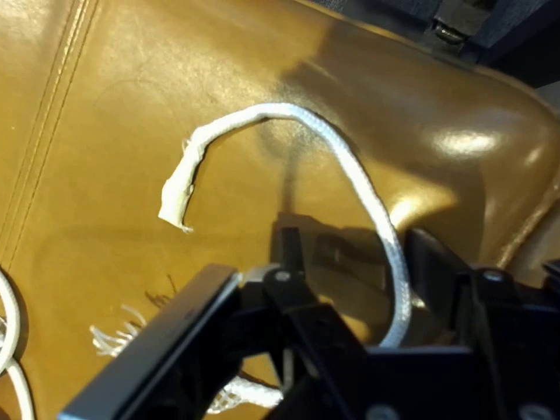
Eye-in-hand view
**Question:** Looking at this photo, what's the depth of the seat at (113,174)? Use cm. Round it.
**Answer:** 22

**Question:** Is the spot at pixel (514,123) more remote from the camera than the spot at pixel (49,20)?
**Answer:** No.

**Question:** Give me the range from the camera to the spot at pixel (390,177). Use cm. Round it.
**Answer:** 19

**Question:** Where along the depth axis is the spot at pixel (217,41), counting from the camera? Use cm. Round it.
**Answer:** 20

